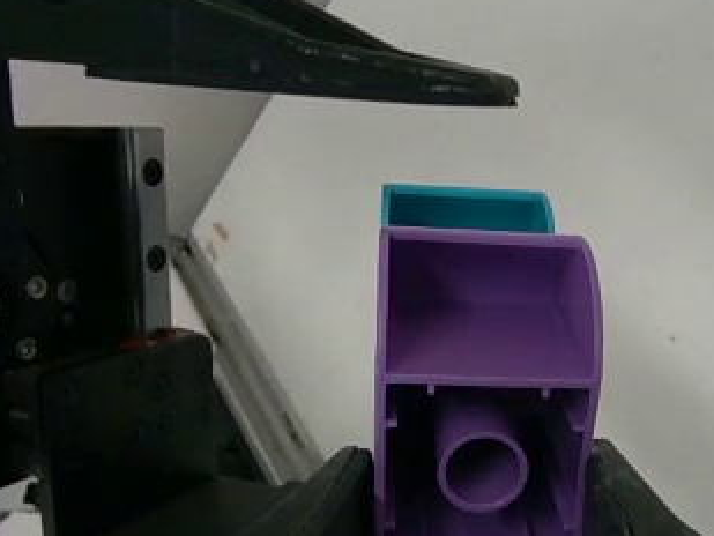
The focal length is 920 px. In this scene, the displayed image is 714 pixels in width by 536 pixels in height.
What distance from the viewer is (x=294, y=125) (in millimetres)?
760

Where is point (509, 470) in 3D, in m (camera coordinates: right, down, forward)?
(0.023, 0.031, 0.136)

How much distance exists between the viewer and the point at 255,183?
78.2 centimetres

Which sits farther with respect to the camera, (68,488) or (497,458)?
(68,488)

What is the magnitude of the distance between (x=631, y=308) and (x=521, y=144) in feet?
0.469

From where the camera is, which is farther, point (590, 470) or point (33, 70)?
point (33, 70)

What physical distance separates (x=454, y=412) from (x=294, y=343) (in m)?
0.544

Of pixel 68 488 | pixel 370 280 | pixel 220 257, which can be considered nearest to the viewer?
pixel 68 488

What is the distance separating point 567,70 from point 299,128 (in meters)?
0.269

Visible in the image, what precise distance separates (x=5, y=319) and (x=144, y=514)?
0.054 metres

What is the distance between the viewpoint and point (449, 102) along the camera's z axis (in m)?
0.178

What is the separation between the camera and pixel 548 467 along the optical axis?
0.142 metres

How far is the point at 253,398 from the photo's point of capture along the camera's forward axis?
0.695m

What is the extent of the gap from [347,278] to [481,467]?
1.678 feet

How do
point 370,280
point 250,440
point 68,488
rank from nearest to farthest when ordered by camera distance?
point 68,488
point 370,280
point 250,440

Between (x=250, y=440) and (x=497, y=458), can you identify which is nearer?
(x=497, y=458)

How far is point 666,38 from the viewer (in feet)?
1.617

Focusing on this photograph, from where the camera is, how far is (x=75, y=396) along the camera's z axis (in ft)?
0.671

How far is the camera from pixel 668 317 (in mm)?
439

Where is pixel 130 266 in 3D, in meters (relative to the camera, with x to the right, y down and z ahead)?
(-0.052, 0.000, 0.227)

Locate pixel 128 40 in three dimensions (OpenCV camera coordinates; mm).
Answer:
(-37, -38, 164)

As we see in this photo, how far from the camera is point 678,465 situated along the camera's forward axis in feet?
1.343

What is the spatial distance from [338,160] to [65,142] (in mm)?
485
